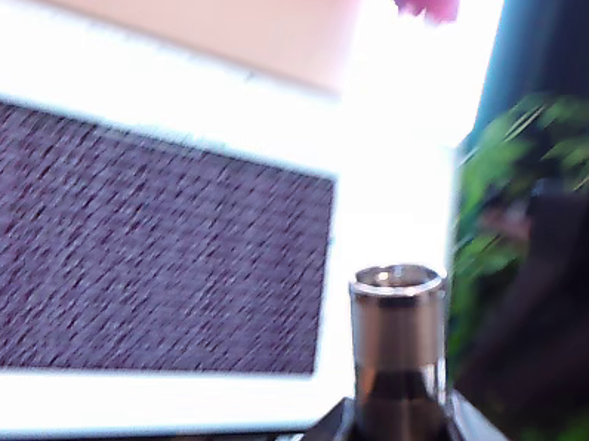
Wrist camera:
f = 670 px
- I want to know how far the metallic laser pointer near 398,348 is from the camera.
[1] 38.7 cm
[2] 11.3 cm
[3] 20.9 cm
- 2
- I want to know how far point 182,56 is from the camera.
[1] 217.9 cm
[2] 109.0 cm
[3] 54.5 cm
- 3
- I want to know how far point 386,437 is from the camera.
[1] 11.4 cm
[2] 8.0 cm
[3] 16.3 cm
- 1
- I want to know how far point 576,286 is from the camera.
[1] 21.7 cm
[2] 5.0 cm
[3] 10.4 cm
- 1
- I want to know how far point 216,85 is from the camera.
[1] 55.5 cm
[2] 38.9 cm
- 1
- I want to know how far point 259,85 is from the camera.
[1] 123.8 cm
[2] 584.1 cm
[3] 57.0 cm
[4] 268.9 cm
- 3
